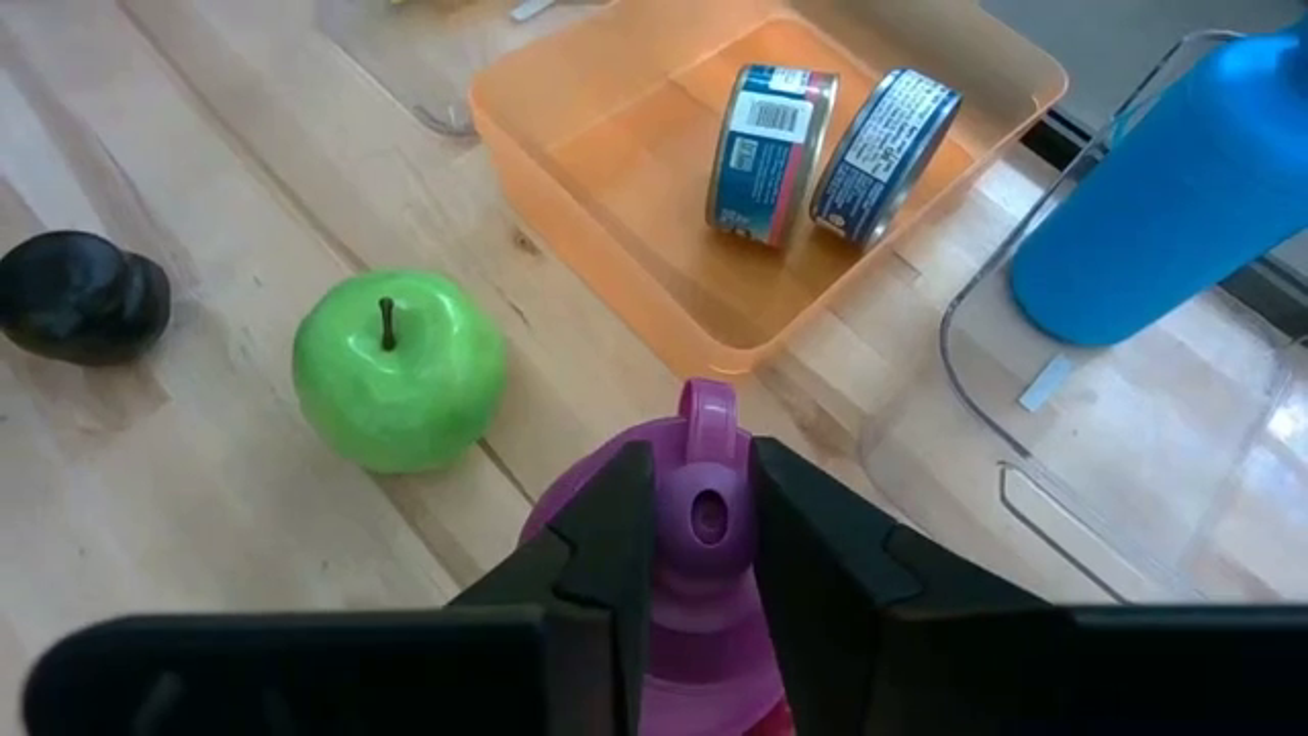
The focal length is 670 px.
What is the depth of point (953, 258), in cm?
36.3
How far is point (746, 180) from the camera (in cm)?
29.6
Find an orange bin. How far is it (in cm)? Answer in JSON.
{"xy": [601, 101], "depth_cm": 37.3}
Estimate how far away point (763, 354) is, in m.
0.26
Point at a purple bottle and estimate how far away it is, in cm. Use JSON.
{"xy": [716, 694], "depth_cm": 10.7}
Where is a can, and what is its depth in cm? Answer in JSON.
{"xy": [783, 99], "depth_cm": 28.9}
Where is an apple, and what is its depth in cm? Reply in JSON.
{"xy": [397, 364], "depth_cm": 24.0}
